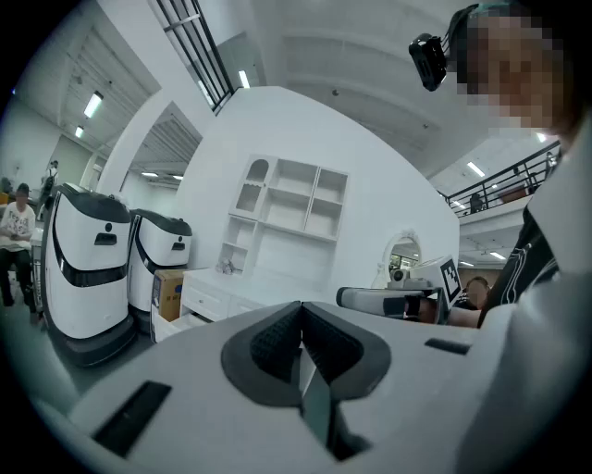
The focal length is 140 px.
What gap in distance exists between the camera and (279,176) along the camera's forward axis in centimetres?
141.2

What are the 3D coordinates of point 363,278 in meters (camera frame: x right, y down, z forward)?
(0.657, 0.433, 1.278)

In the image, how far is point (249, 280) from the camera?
1085mm

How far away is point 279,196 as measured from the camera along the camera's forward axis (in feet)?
4.435

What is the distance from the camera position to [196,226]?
1435 millimetres

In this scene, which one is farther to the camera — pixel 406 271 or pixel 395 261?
pixel 395 261

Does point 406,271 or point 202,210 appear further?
point 202,210

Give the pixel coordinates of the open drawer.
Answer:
(175, 324)

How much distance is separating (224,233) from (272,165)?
756mm

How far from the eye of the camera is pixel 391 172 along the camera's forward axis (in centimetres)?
141.1

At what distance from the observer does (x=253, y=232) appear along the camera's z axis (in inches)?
44.64

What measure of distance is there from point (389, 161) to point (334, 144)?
730 millimetres

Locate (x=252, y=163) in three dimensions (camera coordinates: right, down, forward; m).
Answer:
(-0.421, -0.683, 1.214)

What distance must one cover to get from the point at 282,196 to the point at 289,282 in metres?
0.844

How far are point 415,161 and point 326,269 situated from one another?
244.8 cm

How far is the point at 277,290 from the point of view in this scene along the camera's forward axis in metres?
1.037

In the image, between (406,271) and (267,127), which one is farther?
(267,127)

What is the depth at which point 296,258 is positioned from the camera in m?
1.336
